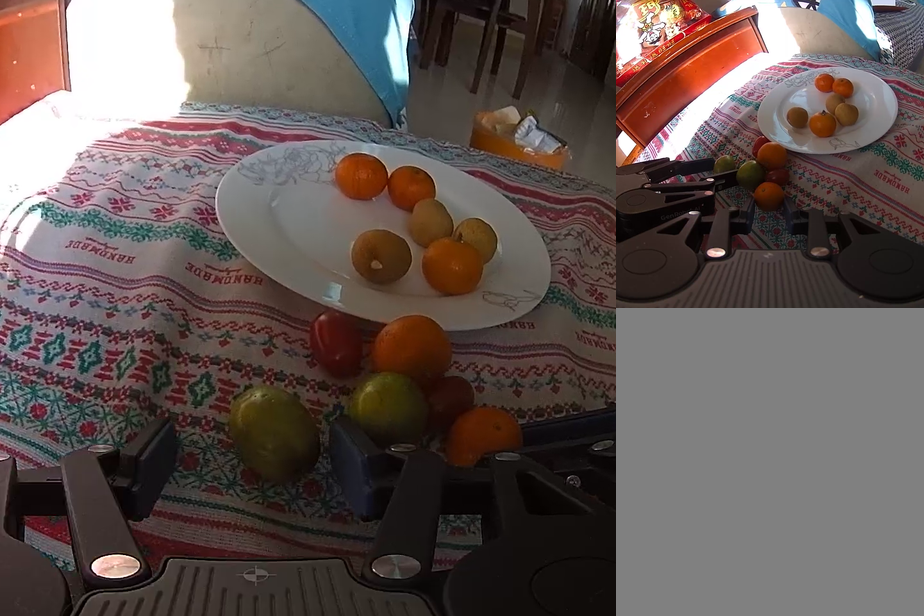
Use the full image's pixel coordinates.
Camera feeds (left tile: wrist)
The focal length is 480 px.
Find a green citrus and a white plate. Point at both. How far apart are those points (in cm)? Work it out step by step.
Green citrus: pixel (274, 434), depth ≈ 15.0 cm
White plate: pixel (296, 229), depth ≈ 26.5 cm
Gap across the image ≈ 8.7 cm
Depth gap = 26.5 - 15.0 = 11.5 cm
Total distance = √(gap across the image² + depth gap²) = √(8.7² + 11.5²) = 14.4 cm
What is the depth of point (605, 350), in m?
0.211
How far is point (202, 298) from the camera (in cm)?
22.4
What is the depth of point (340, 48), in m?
0.355
